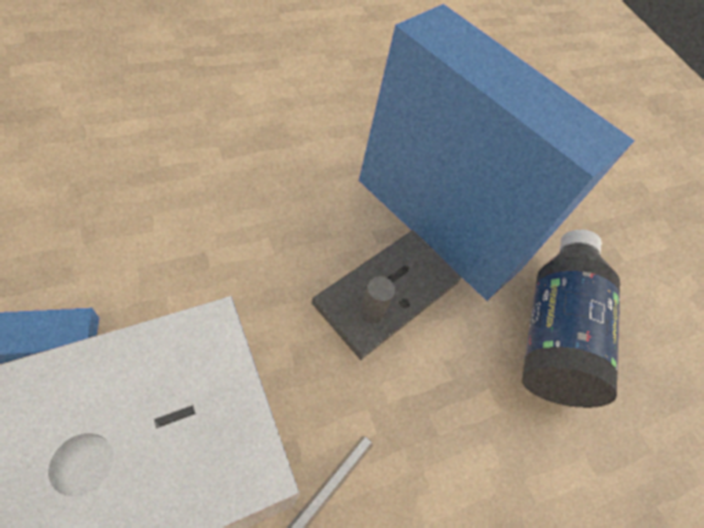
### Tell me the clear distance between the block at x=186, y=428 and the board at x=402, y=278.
Around 0.060 m.

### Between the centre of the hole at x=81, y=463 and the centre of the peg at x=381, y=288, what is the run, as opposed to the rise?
Around 0.189 m.

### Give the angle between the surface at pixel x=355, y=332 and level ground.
Around 1 degree.

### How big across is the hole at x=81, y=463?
Around 0.027 m.

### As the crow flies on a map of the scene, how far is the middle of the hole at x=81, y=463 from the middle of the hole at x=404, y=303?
Around 0.214 m.

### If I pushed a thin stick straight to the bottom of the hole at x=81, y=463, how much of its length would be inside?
Around 0.007 m.

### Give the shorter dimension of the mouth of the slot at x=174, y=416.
Around 0.005 m.

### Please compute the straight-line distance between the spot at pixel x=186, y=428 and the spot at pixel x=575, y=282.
Around 0.266 m.

